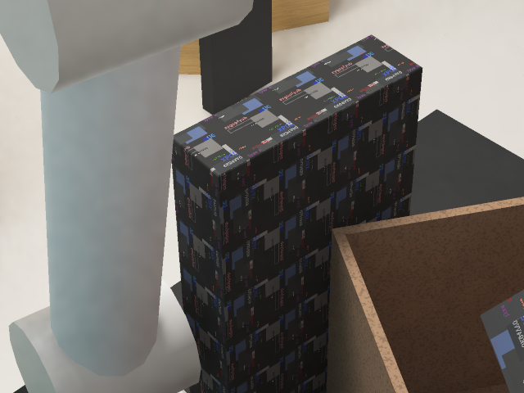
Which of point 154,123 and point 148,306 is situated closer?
point 154,123

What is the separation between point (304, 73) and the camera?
0.963m

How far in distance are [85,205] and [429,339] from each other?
394 millimetres

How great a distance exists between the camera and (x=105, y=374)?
0.949 meters

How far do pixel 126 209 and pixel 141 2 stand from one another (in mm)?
186

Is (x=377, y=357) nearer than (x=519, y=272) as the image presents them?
Yes

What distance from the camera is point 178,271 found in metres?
2.135

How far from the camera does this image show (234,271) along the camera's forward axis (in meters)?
0.949

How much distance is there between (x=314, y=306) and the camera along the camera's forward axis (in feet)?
3.442

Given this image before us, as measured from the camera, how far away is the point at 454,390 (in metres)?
1.123

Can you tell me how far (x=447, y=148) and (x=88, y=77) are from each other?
76.9 centimetres

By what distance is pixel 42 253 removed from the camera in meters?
2.170

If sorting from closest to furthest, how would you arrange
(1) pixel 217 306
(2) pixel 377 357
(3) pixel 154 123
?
(3) pixel 154 123
(2) pixel 377 357
(1) pixel 217 306

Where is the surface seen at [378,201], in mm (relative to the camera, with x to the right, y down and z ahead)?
(93, 4, 1028)

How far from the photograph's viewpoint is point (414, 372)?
1.094 meters

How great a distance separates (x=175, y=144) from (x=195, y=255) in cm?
10.0

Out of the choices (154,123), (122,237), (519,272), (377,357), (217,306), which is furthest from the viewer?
(519,272)

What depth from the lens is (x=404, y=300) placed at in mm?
1029

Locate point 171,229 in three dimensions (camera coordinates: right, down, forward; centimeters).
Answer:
(-15.6, 5.7, 221.0)

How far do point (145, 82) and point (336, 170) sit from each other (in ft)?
0.970

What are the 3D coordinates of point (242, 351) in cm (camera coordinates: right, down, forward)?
(-1.5, 12.3, 101.4)

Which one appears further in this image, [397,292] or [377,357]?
[397,292]

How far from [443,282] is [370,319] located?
0.144 metres
